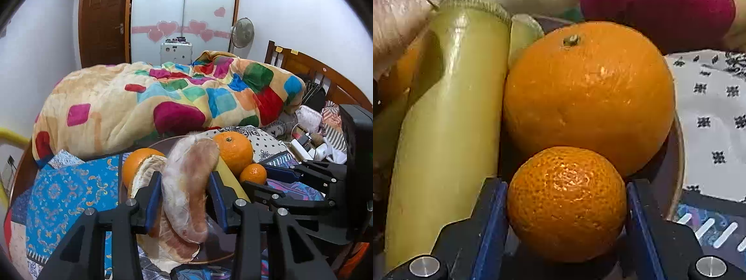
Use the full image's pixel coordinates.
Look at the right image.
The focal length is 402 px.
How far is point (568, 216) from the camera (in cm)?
10.6
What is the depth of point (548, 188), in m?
0.11
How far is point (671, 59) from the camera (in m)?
0.22
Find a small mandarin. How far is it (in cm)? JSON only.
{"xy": [566, 205], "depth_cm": 10.6}
